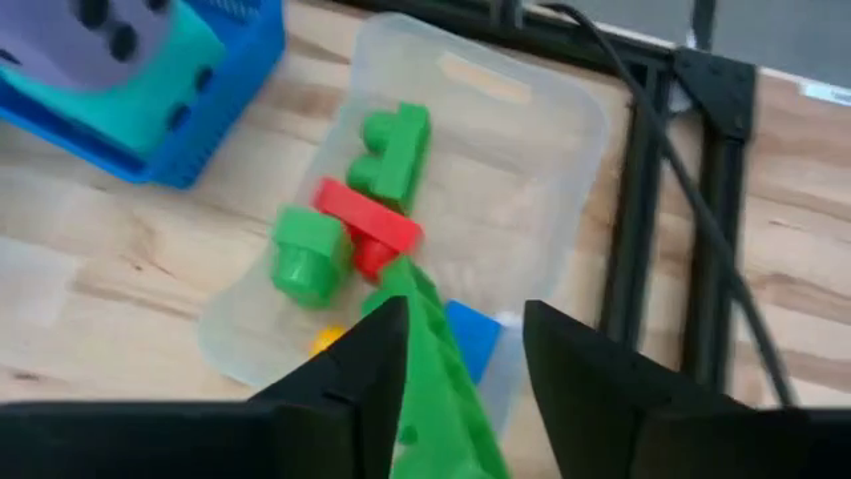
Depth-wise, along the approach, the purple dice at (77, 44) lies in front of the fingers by 3.7 inches.
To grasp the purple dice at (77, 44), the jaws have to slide left.
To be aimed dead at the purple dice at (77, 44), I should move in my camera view up.
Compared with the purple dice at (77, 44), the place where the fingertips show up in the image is lower.
